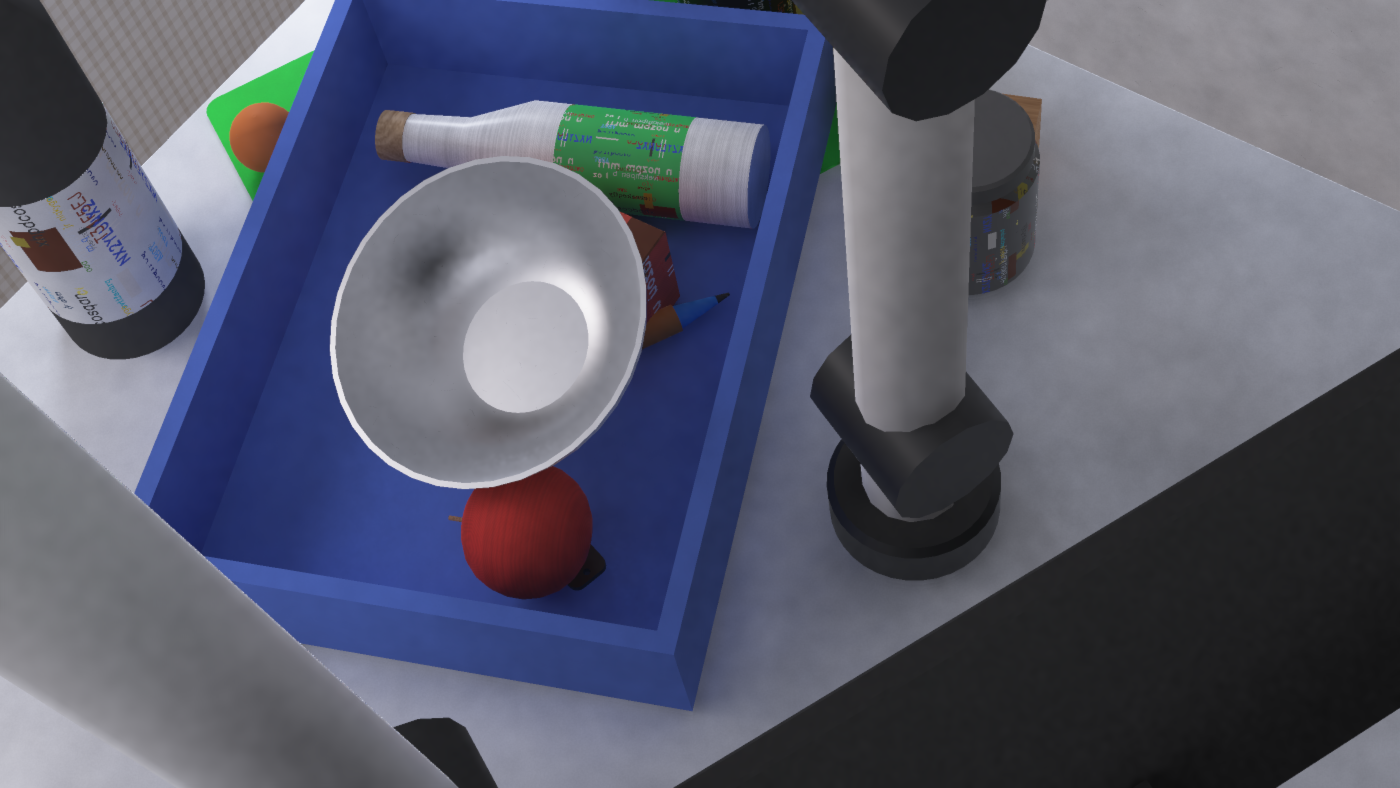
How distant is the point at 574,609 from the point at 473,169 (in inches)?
9.35

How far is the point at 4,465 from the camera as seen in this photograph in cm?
43.5

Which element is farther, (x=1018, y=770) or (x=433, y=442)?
(x=433, y=442)

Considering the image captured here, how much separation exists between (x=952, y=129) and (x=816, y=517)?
0.355 m

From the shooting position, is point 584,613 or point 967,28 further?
point 584,613

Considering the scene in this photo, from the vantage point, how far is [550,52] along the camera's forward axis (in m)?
1.174

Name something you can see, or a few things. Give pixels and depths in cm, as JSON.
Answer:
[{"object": "bowl", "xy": [489, 322], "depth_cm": 103.4}, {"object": "bottle", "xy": [606, 154], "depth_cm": 109.4}]

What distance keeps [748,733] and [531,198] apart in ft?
0.987

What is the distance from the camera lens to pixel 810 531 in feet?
3.371

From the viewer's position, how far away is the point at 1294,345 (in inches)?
41.33

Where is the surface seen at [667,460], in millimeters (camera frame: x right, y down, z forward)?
(-18, 37, 1054)

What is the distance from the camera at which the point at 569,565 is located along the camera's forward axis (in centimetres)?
97.9

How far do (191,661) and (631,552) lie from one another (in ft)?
1.681

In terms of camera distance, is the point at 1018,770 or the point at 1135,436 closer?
the point at 1018,770

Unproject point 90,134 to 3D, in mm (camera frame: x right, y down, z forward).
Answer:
(-319, -136, 1005)

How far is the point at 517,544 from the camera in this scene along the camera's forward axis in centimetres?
96.3

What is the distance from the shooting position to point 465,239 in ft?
3.387

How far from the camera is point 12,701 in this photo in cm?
103.2
